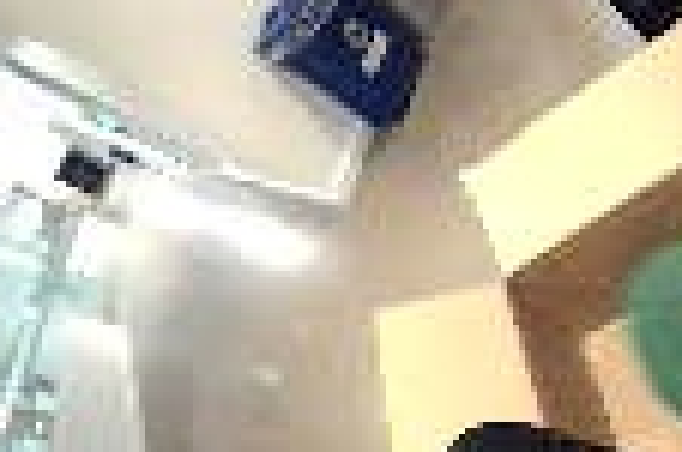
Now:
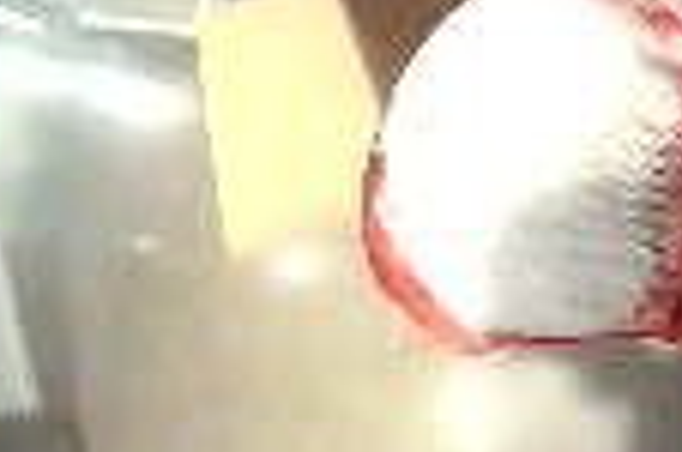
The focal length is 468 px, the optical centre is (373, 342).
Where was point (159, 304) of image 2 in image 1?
[283, 450]
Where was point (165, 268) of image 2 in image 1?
[292, 418]
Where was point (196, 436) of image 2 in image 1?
out of view
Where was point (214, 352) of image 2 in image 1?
out of view
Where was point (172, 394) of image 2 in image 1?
out of view
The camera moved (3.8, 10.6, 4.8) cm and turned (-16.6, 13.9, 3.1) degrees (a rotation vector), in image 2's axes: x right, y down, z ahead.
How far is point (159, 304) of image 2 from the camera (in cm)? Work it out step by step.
In image 1: (283, 450)
Lens distortion: too large to triangulate
Depth by eye ~ 195.7 cm
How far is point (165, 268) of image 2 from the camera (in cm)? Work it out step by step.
In image 1: (292, 418)
Lens distortion: too large to triangulate
Depth by eye ~ 193.3 cm
